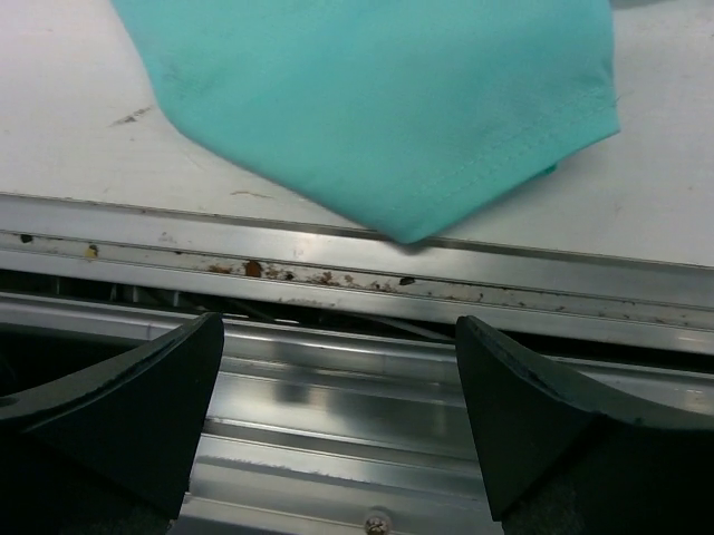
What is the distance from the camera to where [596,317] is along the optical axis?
170 mm

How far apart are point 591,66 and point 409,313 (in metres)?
0.107

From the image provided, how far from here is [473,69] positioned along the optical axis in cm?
14.9

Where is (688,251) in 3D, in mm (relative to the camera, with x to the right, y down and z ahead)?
(125, -8, 162)

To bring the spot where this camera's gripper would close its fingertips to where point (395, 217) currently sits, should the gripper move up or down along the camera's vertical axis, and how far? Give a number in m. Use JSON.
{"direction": "up", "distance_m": 0.037}

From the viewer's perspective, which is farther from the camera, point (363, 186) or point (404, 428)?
point (404, 428)

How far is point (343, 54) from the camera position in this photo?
16.1cm

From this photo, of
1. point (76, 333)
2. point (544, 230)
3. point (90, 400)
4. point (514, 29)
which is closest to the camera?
point (90, 400)

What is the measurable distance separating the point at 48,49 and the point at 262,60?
101mm

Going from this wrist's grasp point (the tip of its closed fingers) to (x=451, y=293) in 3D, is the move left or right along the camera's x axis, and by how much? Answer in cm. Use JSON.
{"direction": "right", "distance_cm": 4.4}

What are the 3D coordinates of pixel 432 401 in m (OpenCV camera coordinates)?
(0.032, 0.053, 0.180)

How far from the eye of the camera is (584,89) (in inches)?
5.52

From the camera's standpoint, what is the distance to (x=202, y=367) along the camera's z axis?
0.426ft

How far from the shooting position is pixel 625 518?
0.061 metres

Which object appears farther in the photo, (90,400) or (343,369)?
(343,369)

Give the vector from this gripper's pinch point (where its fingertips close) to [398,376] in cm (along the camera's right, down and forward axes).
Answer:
(2.3, 2.6, 3.2)

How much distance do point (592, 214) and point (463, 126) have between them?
0.061 metres

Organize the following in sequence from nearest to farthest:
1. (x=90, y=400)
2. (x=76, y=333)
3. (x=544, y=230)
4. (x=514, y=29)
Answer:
(x=90, y=400), (x=514, y=29), (x=544, y=230), (x=76, y=333)

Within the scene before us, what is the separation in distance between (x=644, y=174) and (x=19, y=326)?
27.1 cm

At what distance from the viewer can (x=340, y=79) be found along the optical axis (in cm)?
16.2

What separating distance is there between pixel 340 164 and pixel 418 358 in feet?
0.274

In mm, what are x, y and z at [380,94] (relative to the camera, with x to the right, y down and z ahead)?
(10, -65, 159)

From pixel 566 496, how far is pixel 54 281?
0.751 ft

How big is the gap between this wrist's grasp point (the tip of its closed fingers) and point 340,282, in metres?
0.037

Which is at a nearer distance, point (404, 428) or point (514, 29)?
point (514, 29)

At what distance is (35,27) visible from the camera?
0.188 metres

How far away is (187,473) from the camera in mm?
120
